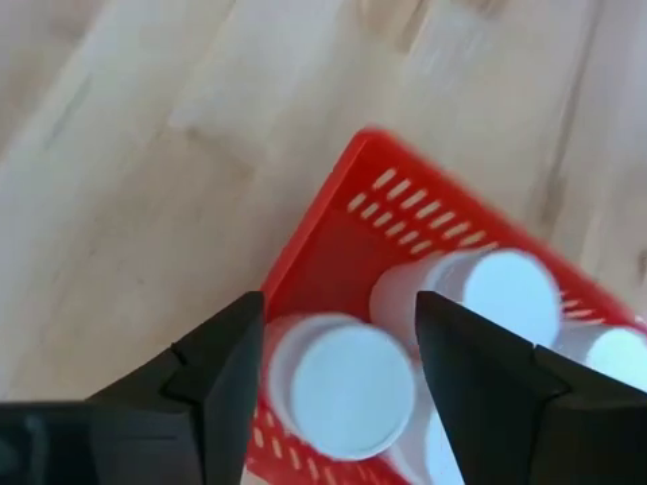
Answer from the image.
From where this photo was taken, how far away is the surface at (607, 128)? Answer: 10.1 inches
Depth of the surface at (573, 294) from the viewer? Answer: 6.4 inches
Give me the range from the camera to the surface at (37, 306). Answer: 6.3 inches
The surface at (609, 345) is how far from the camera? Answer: 5.3 inches
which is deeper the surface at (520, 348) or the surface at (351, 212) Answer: The surface at (351, 212)
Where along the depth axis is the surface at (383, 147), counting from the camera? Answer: 5.6 inches
